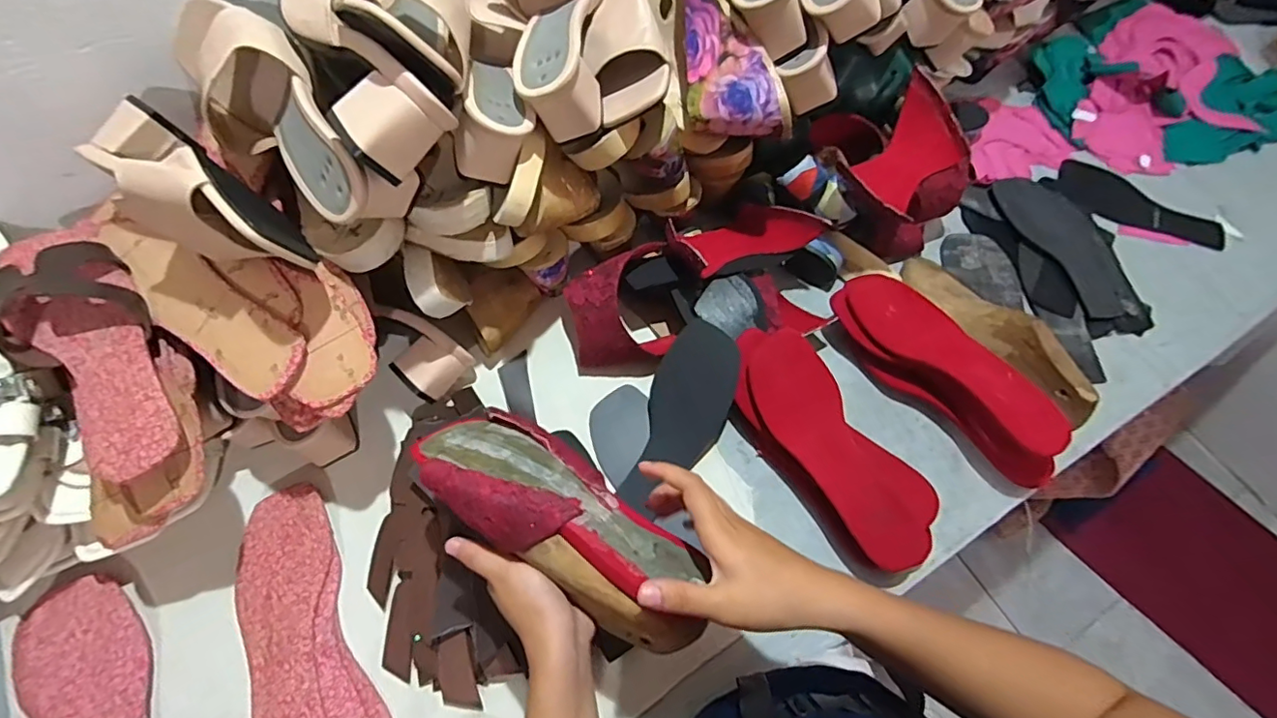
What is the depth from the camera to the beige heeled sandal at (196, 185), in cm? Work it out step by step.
Edges: (116, 106), (314, 268)
Physical size across the view ~ 19.2 cm
Size in the image = sqrt((314 - 116)**2 + (268 - 106)**2) = 256 px
Focal length ~ 550 px
Distance from the camera = focal length * physical size / size in the image = 550 * 19.2 / 256 = 41.2 cm
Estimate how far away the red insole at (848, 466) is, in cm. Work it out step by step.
Edges: (738, 340), (926, 560)
Physical size across the view ~ 27.3 cm
Size in the image = sqrt((926 - 738)**2 + (560 - 340)**2) = 289 px
Distance from the camera = focal length * physical size / size in the image = 550 * 27.3 / 289 = 52.0 cm
